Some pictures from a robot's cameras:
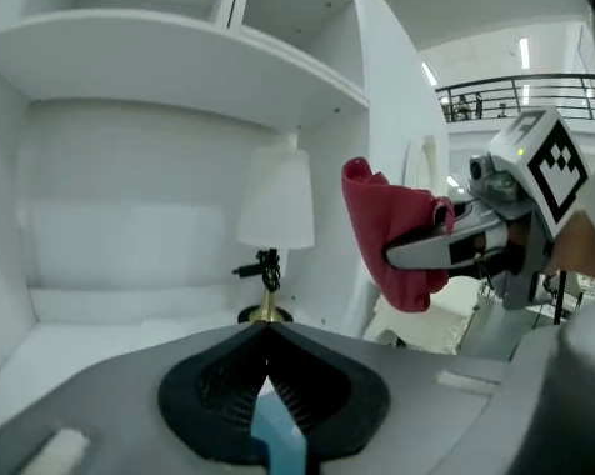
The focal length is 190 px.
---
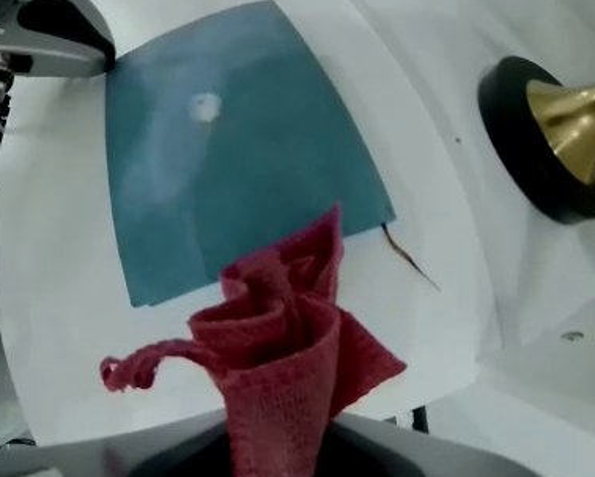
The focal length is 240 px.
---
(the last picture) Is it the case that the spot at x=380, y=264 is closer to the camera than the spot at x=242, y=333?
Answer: No
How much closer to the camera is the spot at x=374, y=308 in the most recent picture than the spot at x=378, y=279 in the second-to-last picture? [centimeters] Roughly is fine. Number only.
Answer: 6
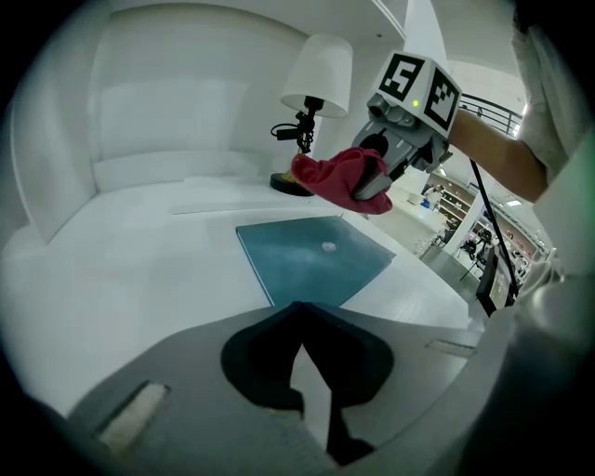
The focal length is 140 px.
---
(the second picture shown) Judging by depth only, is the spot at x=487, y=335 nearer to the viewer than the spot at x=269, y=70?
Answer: Yes
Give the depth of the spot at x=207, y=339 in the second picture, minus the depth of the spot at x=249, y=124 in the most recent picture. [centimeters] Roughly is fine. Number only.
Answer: -25
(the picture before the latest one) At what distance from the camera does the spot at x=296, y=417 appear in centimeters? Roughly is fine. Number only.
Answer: 6
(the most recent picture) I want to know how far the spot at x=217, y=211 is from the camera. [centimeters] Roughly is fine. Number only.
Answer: 21
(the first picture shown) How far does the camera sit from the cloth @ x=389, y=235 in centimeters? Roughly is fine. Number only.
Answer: 17
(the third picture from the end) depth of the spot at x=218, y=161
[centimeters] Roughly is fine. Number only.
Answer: 39
